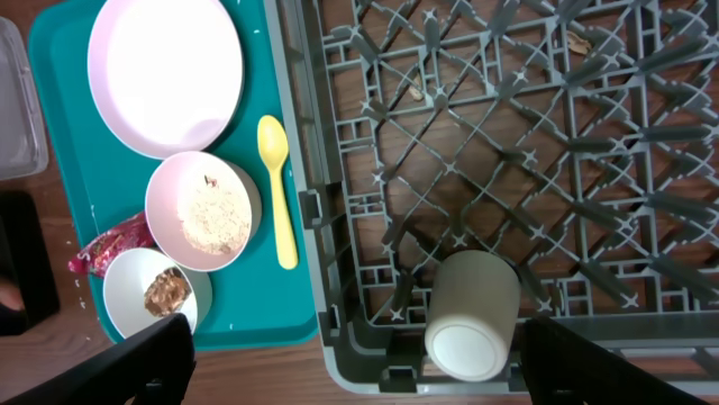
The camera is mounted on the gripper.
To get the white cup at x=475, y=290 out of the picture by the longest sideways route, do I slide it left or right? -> left
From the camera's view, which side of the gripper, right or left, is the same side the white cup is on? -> right
